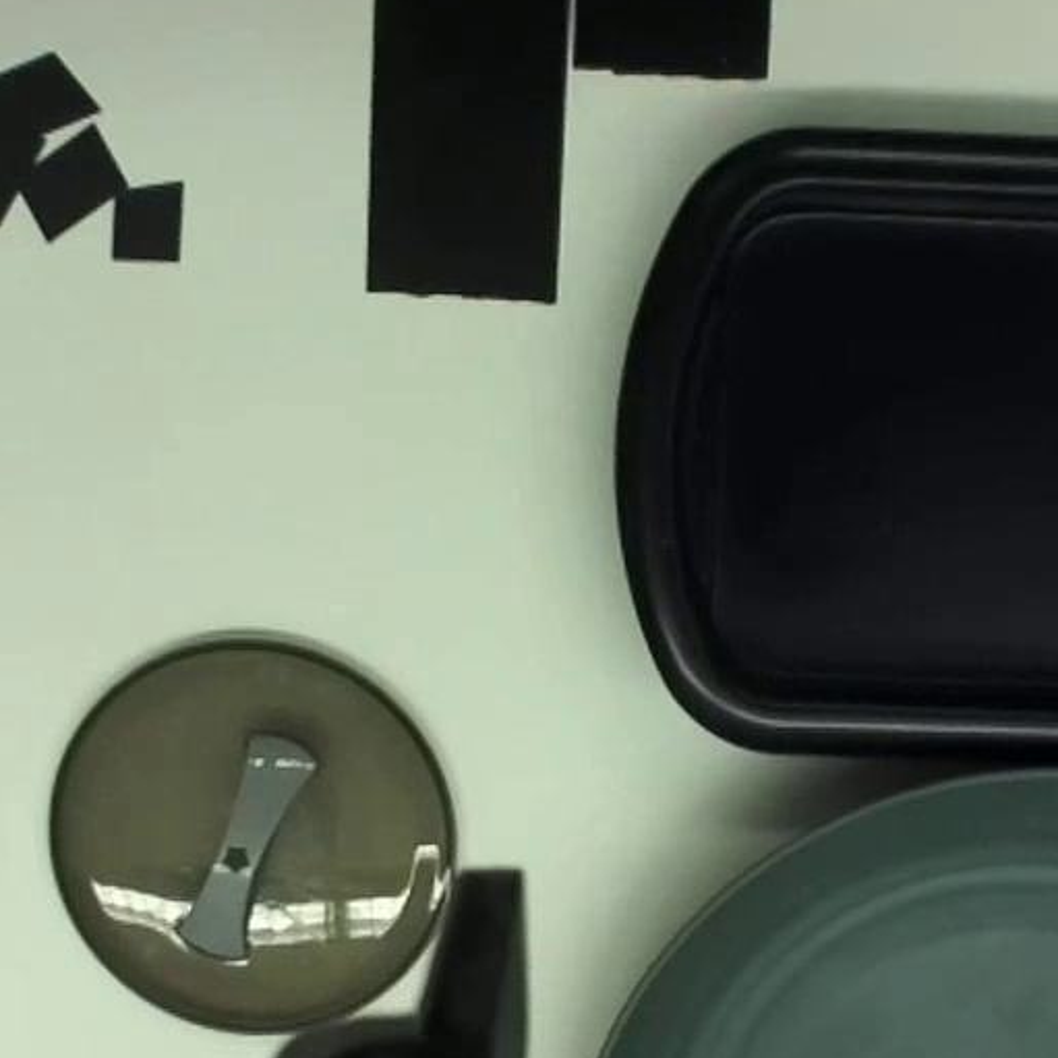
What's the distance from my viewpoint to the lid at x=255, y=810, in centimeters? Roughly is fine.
42 centimeters

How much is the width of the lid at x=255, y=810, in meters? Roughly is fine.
0.11 meters

